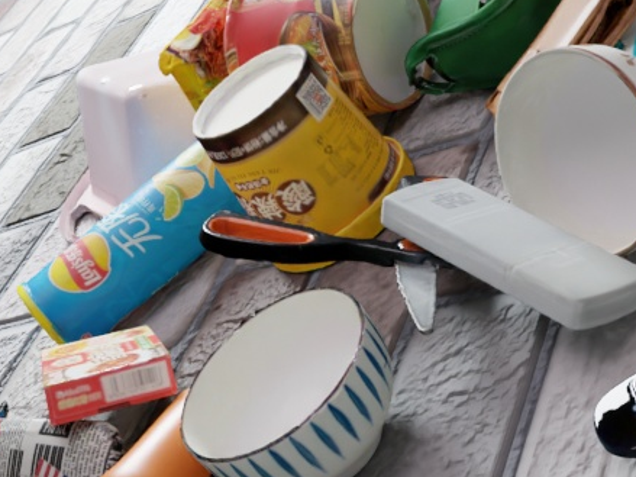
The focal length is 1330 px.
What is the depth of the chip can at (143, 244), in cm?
97.9
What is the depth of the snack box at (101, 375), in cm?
83.0
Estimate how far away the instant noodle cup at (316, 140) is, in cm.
89.0
